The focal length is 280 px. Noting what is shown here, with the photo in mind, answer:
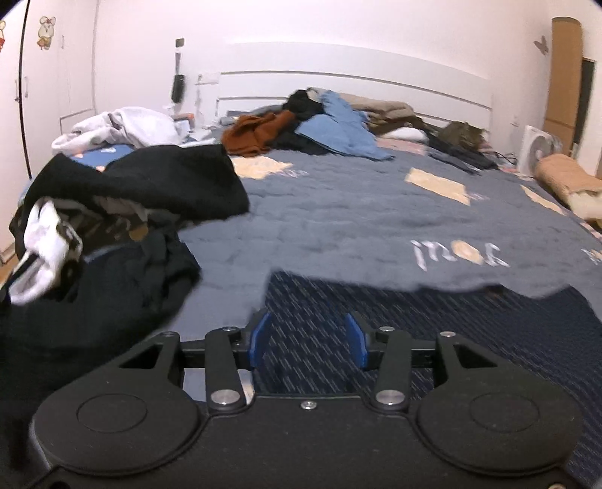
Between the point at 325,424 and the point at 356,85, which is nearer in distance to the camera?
the point at 325,424

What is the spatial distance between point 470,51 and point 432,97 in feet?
1.628

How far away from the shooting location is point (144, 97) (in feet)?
5.043

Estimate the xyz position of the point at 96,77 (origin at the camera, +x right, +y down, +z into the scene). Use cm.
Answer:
(-165.9, -133.2, 140.6)

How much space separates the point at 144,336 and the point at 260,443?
0.259m

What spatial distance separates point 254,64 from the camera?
1.403m

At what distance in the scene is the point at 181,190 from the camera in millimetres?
423

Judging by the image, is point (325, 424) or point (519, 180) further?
point (519, 180)

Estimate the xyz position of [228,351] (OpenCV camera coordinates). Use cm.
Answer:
(-2.6, 3.4, 8.6)

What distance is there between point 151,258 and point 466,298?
404 millimetres

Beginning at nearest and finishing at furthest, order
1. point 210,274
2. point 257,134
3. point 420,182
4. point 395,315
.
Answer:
point 395,315, point 210,274, point 420,182, point 257,134

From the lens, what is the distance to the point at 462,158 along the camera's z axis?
1.125 meters

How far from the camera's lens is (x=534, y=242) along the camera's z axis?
1.655 feet

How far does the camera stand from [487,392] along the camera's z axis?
0.180ft

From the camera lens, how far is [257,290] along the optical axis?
0.329m

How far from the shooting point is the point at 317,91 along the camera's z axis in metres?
1.199

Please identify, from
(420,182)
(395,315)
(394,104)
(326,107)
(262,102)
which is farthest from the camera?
(262,102)

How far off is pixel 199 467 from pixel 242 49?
185.0 cm

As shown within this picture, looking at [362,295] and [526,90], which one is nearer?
[362,295]

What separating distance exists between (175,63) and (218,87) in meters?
0.406

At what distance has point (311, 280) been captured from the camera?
1.095ft

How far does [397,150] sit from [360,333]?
1.142 meters

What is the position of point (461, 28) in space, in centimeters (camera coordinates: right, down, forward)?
(99.5, -142.7, 120.1)
